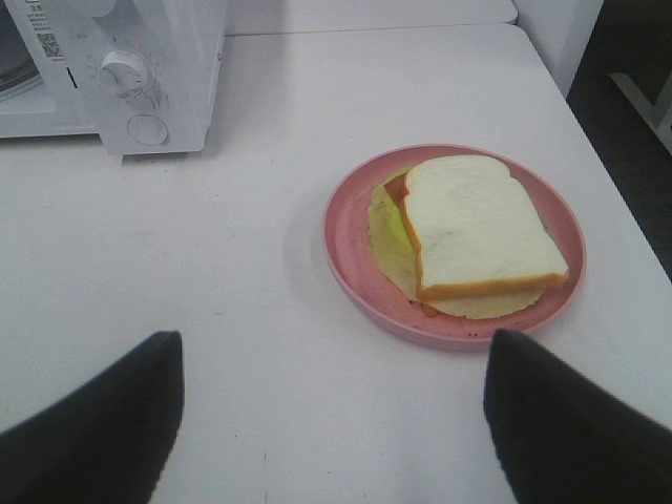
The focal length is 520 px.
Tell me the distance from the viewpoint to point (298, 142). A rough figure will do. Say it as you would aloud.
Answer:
Fifty-five centimetres.
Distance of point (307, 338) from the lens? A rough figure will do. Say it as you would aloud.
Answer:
Forty centimetres.
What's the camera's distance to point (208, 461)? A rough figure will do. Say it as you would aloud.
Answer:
Thirty-five centimetres.
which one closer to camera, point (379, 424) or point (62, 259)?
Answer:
Point (379, 424).
